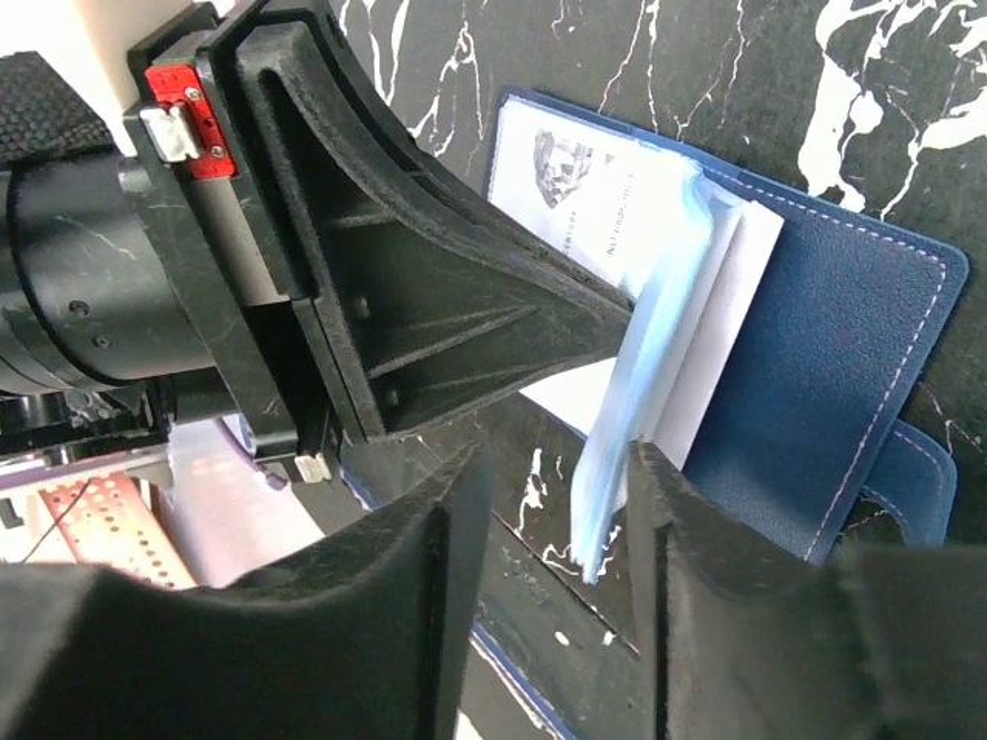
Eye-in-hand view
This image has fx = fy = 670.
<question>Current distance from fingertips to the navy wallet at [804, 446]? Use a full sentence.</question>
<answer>The navy wallet at [804, 446] lies roughly 69 millimeters from the fingertips.</answer>
